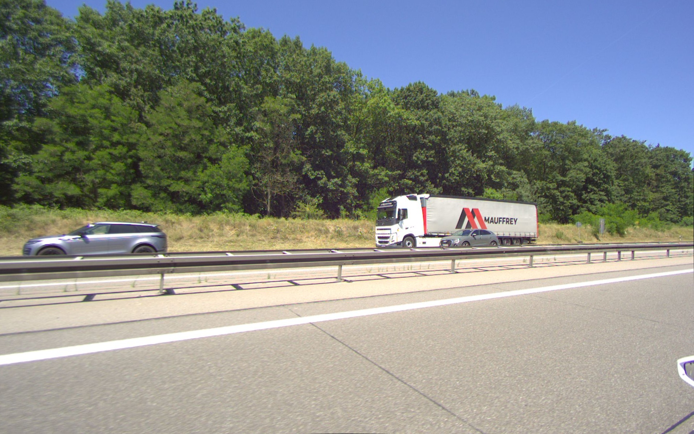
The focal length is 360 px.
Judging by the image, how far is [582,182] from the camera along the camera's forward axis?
77.1 m

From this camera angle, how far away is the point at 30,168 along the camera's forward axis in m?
30.4

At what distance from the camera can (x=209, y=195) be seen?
3371cm

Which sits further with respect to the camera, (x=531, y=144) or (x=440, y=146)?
(x=531, y=144)

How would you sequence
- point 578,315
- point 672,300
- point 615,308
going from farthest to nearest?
1. point 672,300
2. point 615,308
3. point 578,315

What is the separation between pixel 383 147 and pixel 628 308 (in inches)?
1922

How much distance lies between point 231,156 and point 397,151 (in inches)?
1147

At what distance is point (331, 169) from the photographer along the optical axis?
44173mm

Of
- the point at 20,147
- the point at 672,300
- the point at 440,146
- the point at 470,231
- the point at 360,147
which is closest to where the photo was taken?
the point at 672,300

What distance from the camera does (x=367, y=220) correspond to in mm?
36161

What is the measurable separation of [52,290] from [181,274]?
291 cm

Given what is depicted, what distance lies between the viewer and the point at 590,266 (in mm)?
12004

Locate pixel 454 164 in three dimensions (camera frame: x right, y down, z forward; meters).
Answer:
(17.12, -8.68, 58.29)

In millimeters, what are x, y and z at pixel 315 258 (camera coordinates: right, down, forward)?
(-795, 868, 8262)

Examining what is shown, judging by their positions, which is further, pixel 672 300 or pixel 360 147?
pixel 360 147

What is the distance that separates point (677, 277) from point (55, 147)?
129 feet

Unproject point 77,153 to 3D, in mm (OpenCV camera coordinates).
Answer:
(-23271, -5407, 30406)

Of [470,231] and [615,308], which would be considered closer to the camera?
[615,308]

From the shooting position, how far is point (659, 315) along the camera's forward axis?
587 cm

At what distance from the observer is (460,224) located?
90.8 ft

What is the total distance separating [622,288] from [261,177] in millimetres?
39297

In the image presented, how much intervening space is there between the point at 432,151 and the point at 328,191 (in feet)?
65.9

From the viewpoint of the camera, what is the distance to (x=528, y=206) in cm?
3239
